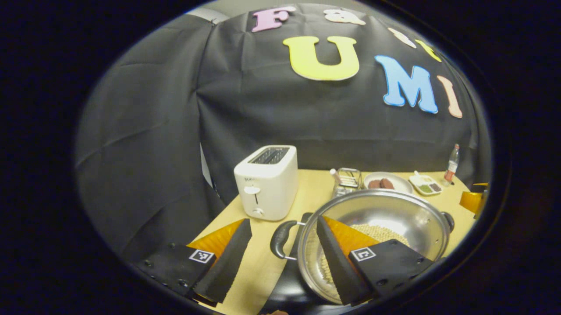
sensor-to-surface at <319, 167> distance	62.9 cm.
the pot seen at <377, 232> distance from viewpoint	20.0 cm.
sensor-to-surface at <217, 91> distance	57.7 cm.
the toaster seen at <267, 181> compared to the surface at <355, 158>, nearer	The toaster seen at <267, 181>.
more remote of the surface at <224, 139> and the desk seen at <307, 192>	The surface at <224, 139>.
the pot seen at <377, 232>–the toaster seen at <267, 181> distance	26.7 cm.
